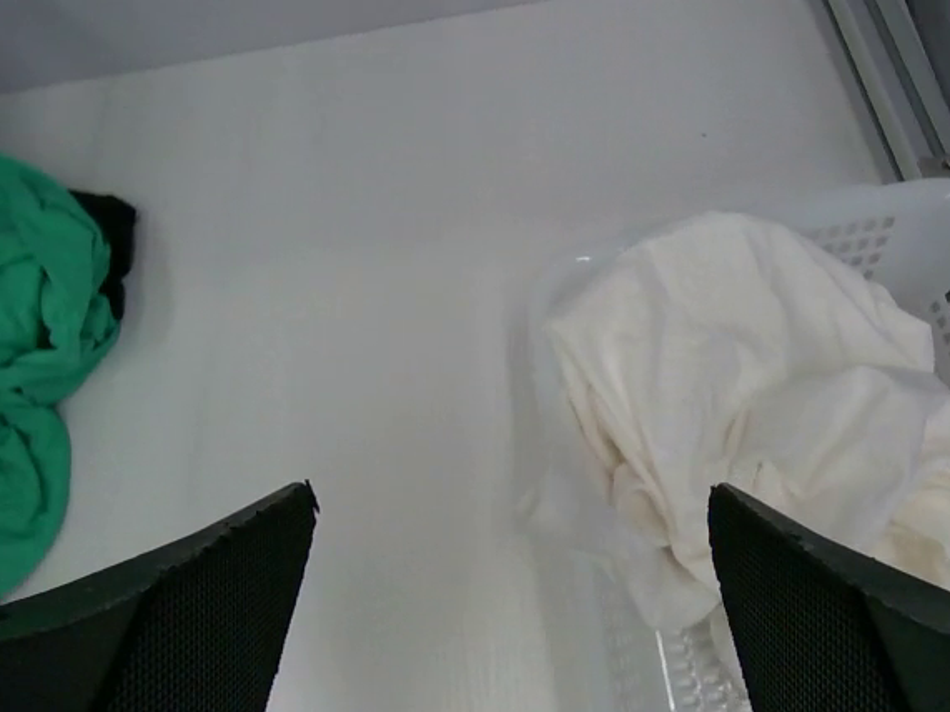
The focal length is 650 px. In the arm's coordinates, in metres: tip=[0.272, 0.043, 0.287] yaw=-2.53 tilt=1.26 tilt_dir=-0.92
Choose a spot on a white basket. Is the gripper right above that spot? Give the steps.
White basket: at (939, 242)
Where the gripper would land: (562, 602)
Error right in the image ~ 0.222 m
Error up in the image ~ 0.185 m
Image right, in the arm's axes = (cos(yaw), sin(yaw)) = (cos(-2.53), sin(-2.53)) = (-0.819, -0.574)
Image up, in the arm's axes = (-sin(yaw), cos(yaw)) = (0.574, -0.819)
Move = error right * image right + error up * image up = 0.222 * (-0.819, -0.574) + 0.185 * (0.574, -0.819) = (-0.076, -0.279) m
Target = tip + move = (0.272, 0.043) + (-0.076, -0.279) = (0.196, -0.236) m
Length of the move = sqrt((-0.076)**2 + (-0.279)**2) = 0.289 m
Lined up (within 0.02 m)? 0.289 >= 0.02, so no
